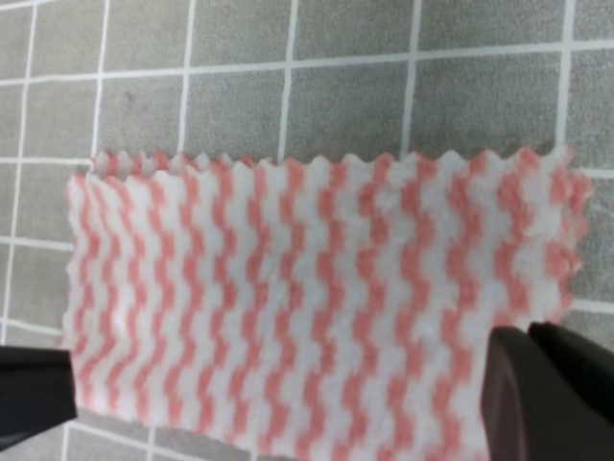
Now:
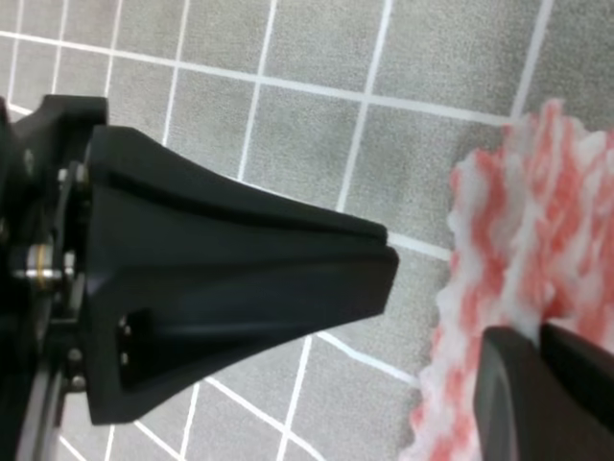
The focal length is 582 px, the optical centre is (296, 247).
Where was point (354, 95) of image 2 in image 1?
[13, 159]
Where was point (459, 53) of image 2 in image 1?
[62, 126]
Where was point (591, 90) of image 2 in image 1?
[123, 137]
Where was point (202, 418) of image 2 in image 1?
out of view
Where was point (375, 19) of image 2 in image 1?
[19, 111]
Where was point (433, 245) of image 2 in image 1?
[64, 242]
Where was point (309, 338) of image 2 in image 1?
[4, 327]
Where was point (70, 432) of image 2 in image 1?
out of view
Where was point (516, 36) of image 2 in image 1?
[87, 113]
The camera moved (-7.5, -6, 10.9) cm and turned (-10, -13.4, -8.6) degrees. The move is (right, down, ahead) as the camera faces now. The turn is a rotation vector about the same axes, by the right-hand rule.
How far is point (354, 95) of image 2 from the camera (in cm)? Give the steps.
In image 1: (13, 159)
Lens distortion: small
Without the rotation = (13, 159) rotated by (10, 13.4, 8.6) degrees = (180, 32)
Shift in x = 180 - 354 = -174 px
Pixels from centre = 180 - 296 = -116 px
Depth = (focal length * move right - pixels from centre * move ahead) / shift = (582 * (-7.5) - (-116) * 10.9) / (-174) = (-4365 - (-1264.4)) / (-174) = -3100.6 / (-174) = 17.8 cm
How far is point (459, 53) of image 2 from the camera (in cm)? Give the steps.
In image 1: (62, 126)
Lens distortion: small
Without the rotation = (62, 126) rotated by (10, 13.4, 8.6) degrees = (228, 2)
Shift in x = 228 - 459 = -231 px
Pixels from centre = 228 - 296 = -68 px
Depth = (focal length * move right - pixels from centre * move ahead) / shift = (582 * (-7.5) - (-68) * 10.9) / (-231) = (-4365 - (-741.2)) / (-231) = -3623.8 / (-231) = 15.7 cm
